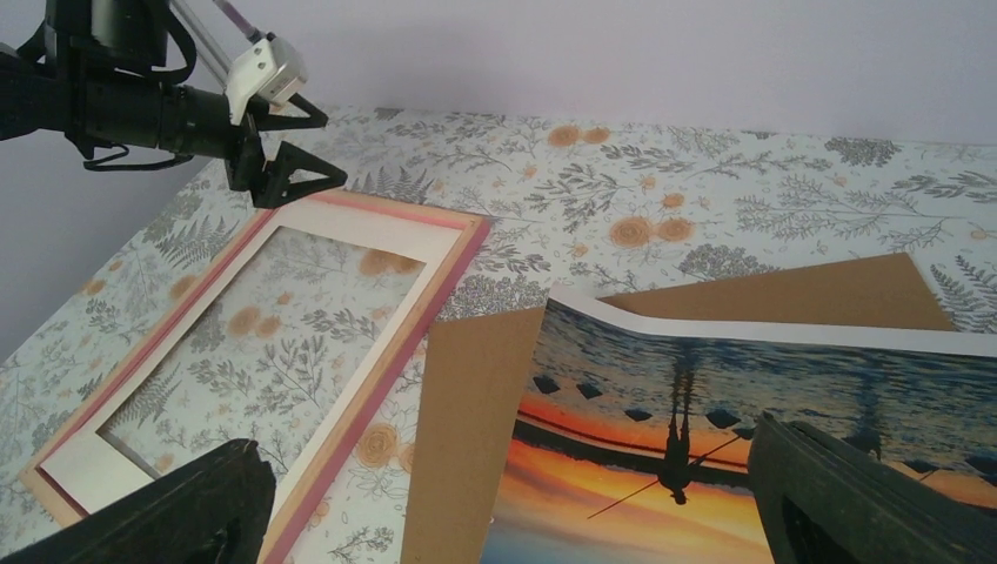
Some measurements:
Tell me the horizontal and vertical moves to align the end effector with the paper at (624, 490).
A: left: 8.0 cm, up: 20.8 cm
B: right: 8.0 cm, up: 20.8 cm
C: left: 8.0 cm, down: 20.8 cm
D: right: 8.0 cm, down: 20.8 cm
D
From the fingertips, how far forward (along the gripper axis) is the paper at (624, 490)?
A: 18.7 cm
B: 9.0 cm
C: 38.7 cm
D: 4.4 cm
A
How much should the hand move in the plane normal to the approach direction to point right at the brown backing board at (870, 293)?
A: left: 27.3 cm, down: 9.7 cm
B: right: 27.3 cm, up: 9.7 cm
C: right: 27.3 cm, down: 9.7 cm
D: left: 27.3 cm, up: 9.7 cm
C
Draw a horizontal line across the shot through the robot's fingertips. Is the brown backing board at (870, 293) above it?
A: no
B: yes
B
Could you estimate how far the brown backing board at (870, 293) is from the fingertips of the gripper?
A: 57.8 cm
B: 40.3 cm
B
